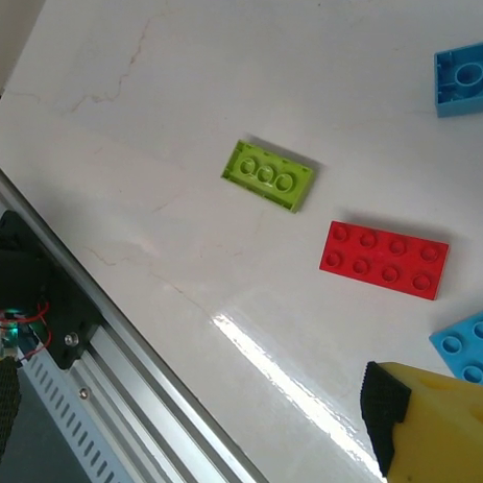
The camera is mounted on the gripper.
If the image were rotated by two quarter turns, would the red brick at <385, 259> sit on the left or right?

left

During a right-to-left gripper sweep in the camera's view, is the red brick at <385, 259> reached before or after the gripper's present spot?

before

